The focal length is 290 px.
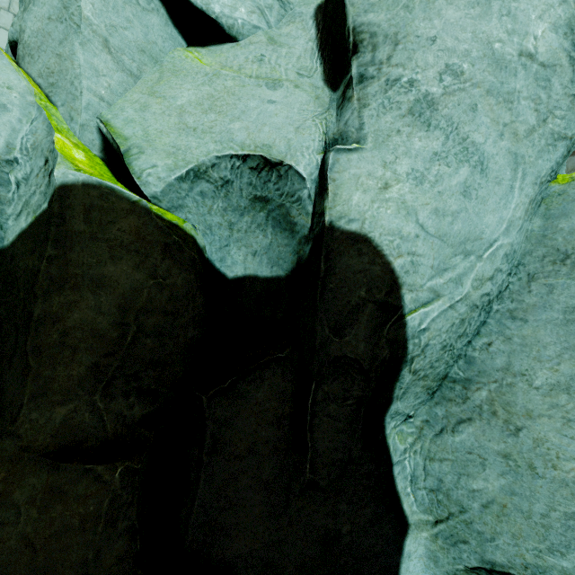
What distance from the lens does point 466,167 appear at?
209 cm

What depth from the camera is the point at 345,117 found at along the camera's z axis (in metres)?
2.22

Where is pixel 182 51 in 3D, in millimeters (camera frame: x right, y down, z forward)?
(-966, -2176, 2652)

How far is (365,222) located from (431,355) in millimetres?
1160

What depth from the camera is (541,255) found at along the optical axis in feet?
7.40

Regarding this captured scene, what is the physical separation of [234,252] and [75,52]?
1906mm

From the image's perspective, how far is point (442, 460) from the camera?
2.35 meters

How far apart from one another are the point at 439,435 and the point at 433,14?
324 cm

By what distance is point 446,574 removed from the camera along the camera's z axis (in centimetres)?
226

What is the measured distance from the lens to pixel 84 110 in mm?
2242

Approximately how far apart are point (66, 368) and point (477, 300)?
2869 millimetres

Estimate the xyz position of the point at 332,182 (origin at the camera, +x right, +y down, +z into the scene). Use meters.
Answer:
(0.33, -0.76, 2.09)

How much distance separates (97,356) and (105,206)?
99 cm

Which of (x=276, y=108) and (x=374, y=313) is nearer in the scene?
(x=374, y=313)

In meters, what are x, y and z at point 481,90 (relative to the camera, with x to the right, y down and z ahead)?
(1.41, -1.43, 2.09)

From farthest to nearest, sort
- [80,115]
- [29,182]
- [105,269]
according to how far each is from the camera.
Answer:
[80,115] > [29,182] > [105,269]

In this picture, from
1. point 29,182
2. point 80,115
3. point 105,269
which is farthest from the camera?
point 80,115

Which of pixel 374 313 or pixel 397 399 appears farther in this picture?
pixel 397 399

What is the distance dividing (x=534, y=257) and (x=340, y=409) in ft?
6.35

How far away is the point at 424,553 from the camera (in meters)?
2.33

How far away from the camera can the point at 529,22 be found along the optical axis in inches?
82.0

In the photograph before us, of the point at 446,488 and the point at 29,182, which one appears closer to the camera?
the point at 29,182

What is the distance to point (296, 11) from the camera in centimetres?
280
